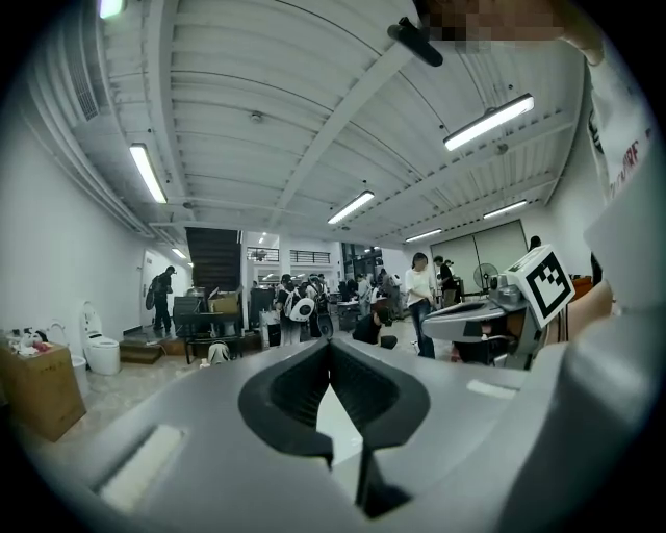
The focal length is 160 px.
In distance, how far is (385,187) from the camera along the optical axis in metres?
2.731

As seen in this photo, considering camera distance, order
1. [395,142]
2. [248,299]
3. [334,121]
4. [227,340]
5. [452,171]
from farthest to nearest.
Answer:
[248,299]
[227,340]
[452,171]
[395,142]
[334,121]

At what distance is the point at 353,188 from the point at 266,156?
1600mm

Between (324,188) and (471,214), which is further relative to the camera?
(471,214)

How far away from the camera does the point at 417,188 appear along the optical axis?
2.637 metres

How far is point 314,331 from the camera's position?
3.020 meters

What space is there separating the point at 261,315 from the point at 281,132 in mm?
3047

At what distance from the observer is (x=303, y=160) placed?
191.3cm

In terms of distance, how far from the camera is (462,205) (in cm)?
322.5

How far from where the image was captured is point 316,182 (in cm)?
251.2

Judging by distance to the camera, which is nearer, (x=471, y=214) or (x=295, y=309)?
(x=295, y=309)

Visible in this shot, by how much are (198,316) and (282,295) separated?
1.661m

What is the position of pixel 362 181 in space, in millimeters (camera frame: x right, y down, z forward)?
(603, -1444, 2541)

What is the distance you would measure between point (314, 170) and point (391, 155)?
1.177 m

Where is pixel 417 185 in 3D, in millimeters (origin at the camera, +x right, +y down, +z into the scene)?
(1687, -1471, 2549)

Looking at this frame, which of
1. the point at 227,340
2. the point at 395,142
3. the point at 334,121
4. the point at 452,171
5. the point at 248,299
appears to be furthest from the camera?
the point at 248,299

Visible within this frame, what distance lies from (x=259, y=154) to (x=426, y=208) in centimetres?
382.5

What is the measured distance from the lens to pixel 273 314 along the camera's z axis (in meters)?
2.981

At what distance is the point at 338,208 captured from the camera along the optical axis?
11.316 ft

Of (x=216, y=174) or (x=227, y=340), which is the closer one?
(x=216, y=174)

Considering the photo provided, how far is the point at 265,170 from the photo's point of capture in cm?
207.1

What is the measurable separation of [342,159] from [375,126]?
0.667 metres

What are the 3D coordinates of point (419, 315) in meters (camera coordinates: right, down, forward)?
(1.321, 0.757, 2.016)
